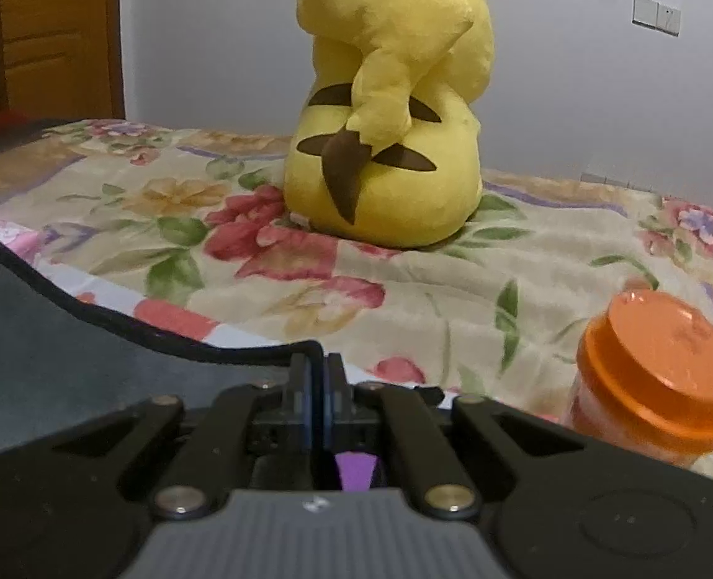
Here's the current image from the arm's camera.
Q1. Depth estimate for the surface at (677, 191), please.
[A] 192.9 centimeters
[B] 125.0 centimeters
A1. B

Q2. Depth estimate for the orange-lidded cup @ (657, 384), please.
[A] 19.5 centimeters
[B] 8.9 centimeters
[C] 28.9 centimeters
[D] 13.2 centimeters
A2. D

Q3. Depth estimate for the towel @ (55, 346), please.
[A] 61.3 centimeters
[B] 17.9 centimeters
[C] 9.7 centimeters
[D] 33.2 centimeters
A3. B

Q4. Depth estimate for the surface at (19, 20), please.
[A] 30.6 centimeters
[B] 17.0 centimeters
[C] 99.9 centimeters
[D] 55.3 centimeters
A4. C

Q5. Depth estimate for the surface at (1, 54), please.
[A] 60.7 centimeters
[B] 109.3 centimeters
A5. A

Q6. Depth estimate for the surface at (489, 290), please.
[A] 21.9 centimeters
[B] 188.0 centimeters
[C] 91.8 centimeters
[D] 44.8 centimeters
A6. D

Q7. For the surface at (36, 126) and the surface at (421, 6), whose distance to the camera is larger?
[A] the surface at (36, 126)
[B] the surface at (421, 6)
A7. A

